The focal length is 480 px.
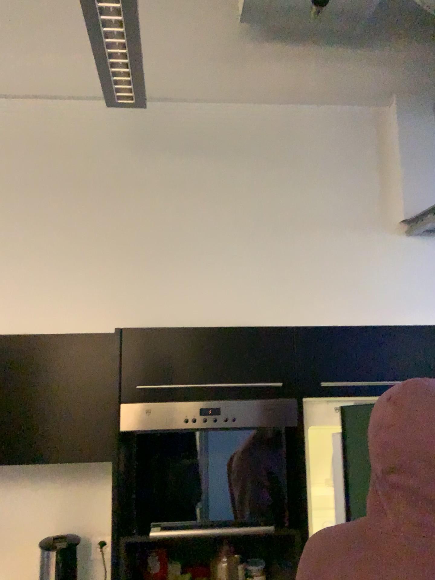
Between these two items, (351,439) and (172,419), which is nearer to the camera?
(351,439)

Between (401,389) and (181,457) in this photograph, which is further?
(181,457)

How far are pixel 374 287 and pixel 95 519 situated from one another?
157 cm

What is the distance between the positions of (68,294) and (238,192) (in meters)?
0.89

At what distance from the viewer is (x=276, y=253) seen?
2.22 meters

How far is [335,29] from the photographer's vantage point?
2203 millimetres

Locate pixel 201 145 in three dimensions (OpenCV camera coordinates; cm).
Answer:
(-7, -65, 227)

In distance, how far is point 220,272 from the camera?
7.14 ft

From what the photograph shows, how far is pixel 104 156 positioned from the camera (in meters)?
2.21

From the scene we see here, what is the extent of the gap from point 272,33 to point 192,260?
3.66 ft

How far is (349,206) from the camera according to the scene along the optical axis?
2.29m

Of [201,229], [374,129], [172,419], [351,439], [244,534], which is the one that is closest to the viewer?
[351,439]

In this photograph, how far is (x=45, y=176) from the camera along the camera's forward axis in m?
2.17

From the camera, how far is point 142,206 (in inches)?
86.1

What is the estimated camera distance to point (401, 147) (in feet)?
7.48

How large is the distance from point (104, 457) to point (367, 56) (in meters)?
2.18

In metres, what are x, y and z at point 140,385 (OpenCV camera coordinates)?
(-0.23, 0.31, 1.49)

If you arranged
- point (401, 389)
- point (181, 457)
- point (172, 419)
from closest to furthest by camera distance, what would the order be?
point (401, 389)
point (172, 419)
point (181, 457)

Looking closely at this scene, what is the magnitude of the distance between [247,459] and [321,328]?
0.71 metres

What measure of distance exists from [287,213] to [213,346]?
96 cm

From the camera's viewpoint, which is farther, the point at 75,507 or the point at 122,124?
the point at 122,124

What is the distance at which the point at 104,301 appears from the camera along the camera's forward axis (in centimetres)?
211

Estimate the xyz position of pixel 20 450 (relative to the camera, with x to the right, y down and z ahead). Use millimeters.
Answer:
(-680, 579, 1676)
